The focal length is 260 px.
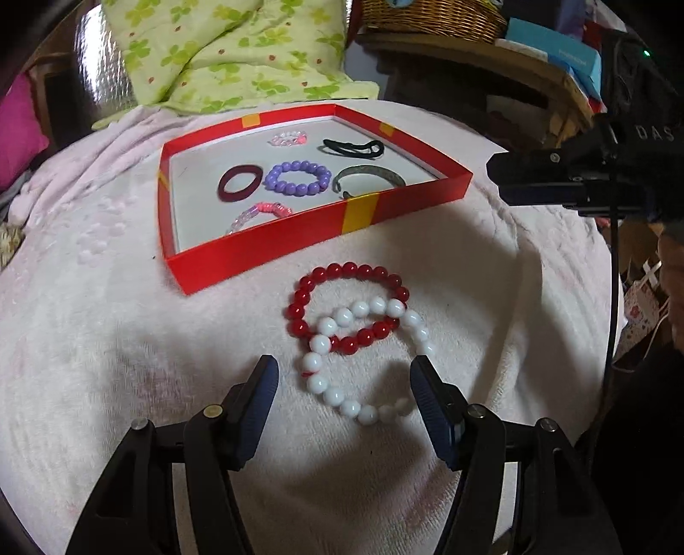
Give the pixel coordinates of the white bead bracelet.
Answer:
[342,401]

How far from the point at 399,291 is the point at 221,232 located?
0.129 metres

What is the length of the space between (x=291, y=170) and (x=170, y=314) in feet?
0.556

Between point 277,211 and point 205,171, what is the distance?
0.130 metres

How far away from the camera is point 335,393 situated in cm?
11.4

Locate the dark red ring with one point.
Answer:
(238, 182)

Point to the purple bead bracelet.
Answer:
(298, 178)

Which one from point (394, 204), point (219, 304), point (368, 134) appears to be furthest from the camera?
point (368, 134)

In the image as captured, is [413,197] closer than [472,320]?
No

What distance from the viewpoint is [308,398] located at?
11.4 centimetres

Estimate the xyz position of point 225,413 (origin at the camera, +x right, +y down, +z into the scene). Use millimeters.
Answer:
(-37, 39, 72)

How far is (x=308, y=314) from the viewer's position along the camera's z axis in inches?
5.52

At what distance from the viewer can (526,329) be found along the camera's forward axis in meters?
0.133

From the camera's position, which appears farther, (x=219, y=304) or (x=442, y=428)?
(x=219, y=304)

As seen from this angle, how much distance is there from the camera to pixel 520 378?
0.123 metres

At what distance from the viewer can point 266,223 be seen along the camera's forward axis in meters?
0.137

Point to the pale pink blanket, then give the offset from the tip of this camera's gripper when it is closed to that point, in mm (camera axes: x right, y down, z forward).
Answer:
(128, 341), offset (-128, -6, -14)

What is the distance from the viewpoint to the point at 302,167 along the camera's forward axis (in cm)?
22.6

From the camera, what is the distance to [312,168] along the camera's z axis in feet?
0.733

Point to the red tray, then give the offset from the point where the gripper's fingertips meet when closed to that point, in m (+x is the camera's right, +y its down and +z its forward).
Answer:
(273, 252), offset (-0.041, -0.060, 0.026)

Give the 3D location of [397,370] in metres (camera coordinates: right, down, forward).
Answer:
(0.028, 0.039, 0.125)

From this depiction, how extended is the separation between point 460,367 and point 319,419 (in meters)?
0.079

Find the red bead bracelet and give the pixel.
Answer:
(348, 273)
